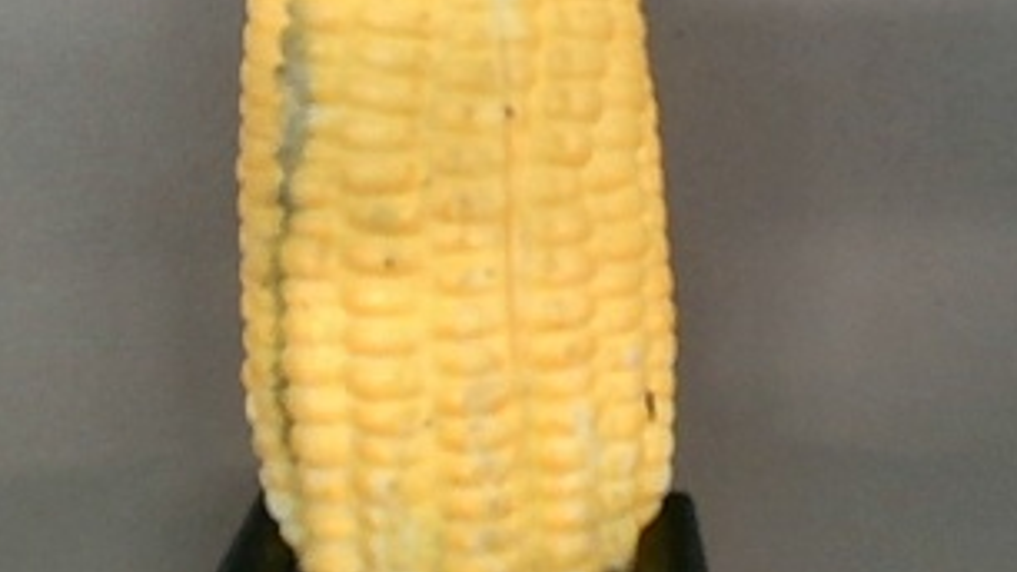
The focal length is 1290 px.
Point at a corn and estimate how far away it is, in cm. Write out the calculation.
Pixel: (460, 374)
Edges: (242, 323), (671, 314)
Apparent span = sqrt((671 - 242)**2 + (323 - 314)**2) = 429 px
True span ~ 4.5 cm
Distance = focal length * true span / apparent span = 1290 * 4.5 / 429 = 13.5 cm
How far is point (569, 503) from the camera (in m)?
0.133
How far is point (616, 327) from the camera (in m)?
0.134
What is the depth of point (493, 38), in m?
0.127
